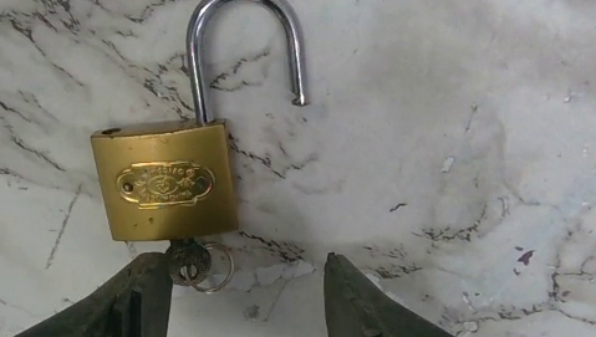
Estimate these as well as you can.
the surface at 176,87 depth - 5.9 inches.
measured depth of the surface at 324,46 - 5.7 inches.
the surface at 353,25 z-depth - 5.7 inches.
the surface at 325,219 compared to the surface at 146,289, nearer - The surface at 146,289.
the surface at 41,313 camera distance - 6.7 inches.
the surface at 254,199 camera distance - 6.3 inches.
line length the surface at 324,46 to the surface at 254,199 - 1.9 inches.
